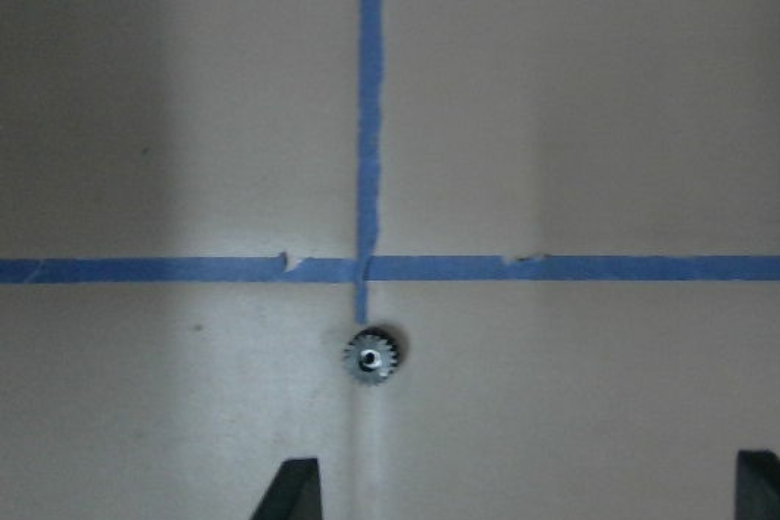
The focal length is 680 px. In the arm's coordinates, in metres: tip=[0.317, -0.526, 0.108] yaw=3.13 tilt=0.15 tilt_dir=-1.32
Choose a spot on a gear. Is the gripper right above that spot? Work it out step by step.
Gear: pixel (370, 356)
Where the gripper would land: (515, 374)
Gap right in the picture ≈ -0.058 m
Gap up in the picture ≈ 0.008 m
Picture right, in the arm's axes = (cos(yaw), sin(yaw)) = (cos(3.13), sin(3.13)) = (-1.000, 0.012)
Picture up, in the arm's axes = (-sin(yaw), cos(yaw)) = (-0.012, -1.000)
Move = gap right × picture right + gap up × picture up = -0.058 × (-1.000, 0.012) + 0.008 × (-0.012, -1.000) = (0.058, -0.009) m
New position = tip + move = (0.317, -0.526) + (0.058, -0.009) = (0.375, -0.535) m
Length of the move = √(0.058² + (-0.009)²) = 0.059 m
Lined up (within 0.02 m)? 0.059 ≥ 0.02, so no
